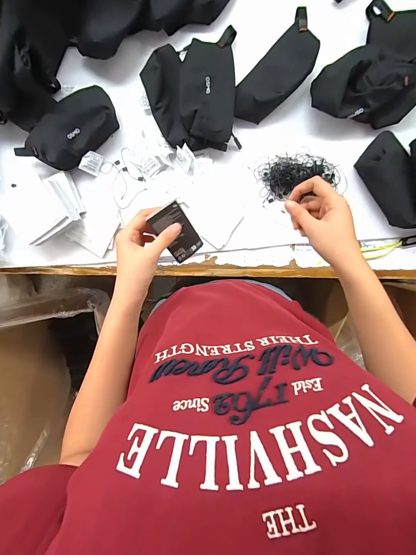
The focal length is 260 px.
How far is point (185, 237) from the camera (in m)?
0.36
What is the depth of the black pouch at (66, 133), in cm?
51.9
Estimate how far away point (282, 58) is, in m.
0.47
